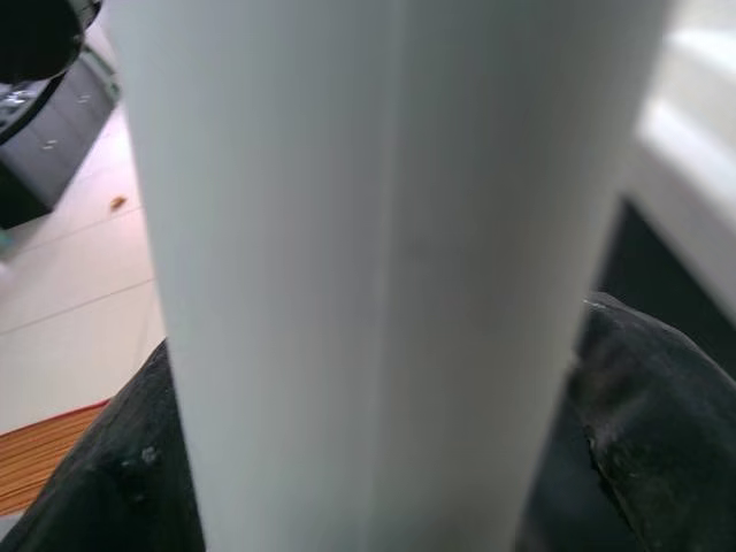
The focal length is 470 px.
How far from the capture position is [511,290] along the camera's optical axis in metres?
0.056

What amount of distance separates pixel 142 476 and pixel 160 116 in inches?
1.79

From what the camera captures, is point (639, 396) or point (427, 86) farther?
point (639, 396)

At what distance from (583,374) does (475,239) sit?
38 mm

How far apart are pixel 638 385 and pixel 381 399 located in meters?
0.038

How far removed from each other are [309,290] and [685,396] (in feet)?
0.173

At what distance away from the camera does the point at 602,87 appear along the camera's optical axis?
0.195 ft

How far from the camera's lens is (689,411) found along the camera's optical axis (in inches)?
2.44

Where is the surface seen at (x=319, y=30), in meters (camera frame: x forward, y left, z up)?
(0.044, 0.005, 0.023)

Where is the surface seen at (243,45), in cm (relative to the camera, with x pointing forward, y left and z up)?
(4.5, 1.2, 2.2)

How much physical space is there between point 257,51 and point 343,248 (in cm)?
2.2

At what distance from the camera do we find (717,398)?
62mm

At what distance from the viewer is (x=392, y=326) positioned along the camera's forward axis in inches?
2.17

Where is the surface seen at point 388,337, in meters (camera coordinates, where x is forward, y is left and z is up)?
(0.056, -0.002, -0.008)

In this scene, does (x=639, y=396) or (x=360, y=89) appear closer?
(x=360, y=89)

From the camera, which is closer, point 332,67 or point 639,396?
point 332,67

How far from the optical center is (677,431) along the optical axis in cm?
6.2

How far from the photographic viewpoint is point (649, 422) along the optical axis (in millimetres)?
65

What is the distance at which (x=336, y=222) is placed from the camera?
2.03 inches

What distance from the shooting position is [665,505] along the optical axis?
2.44 inches
